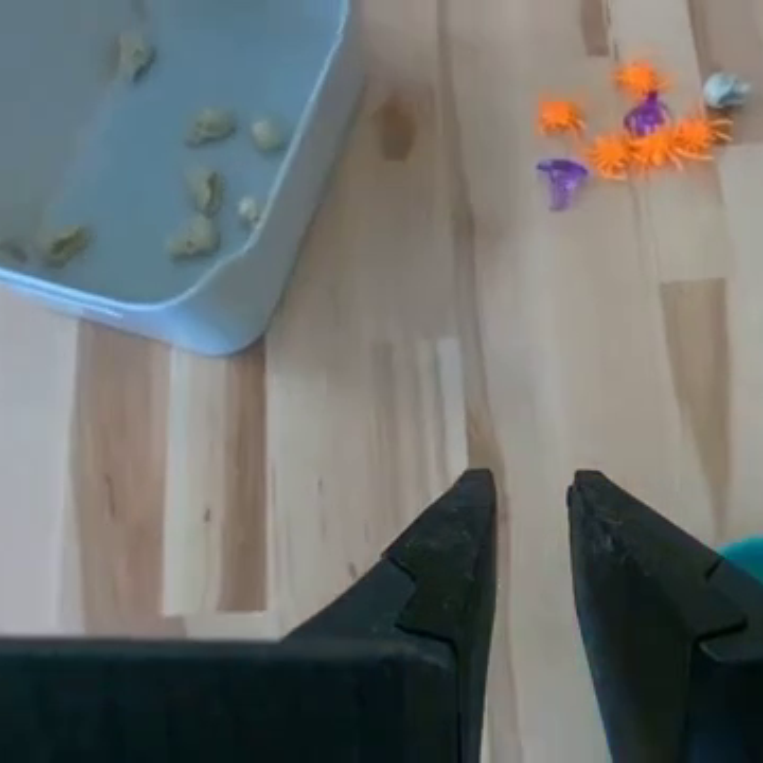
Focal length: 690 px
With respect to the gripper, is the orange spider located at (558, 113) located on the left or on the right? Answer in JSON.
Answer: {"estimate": "right"}
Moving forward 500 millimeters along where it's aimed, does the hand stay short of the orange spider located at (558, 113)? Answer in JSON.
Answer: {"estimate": false}
